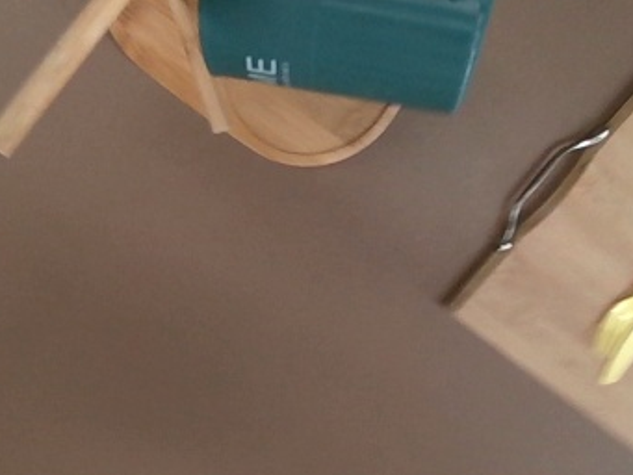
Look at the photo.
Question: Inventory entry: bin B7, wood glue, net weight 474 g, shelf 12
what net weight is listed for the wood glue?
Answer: 474 g

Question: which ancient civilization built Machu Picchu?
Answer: The Inca built Machu Picchu in the 15th century.

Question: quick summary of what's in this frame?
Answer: A teal container with white lettering over a rounded wooden tray, some wooden sticks, and a wooden board with a metal handle and a yellow item on it, all on a brown surface.

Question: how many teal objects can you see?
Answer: There is one teal object.

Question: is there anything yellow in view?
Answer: Yes, there's a yellow object at the right edge.

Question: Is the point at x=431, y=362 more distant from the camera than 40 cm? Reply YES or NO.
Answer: YES

